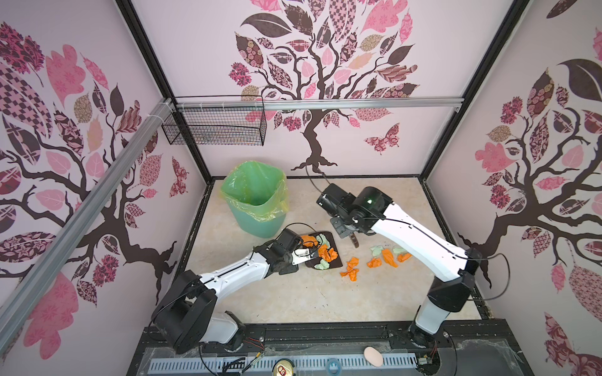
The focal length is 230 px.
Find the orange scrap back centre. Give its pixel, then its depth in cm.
(351, 264), 90.1 cm
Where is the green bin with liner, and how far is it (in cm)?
(256, 193), 107.5 cm
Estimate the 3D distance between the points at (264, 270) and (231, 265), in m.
0.09
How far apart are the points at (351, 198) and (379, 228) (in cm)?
10.0
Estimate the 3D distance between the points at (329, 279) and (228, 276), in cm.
48.8
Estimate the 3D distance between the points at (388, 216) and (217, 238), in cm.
78.6
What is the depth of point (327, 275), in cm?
89.7
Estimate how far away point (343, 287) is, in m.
0.87
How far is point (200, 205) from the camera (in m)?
1.18
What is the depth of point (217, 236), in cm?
101.3
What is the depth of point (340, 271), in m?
0.91
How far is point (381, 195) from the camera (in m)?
0.49
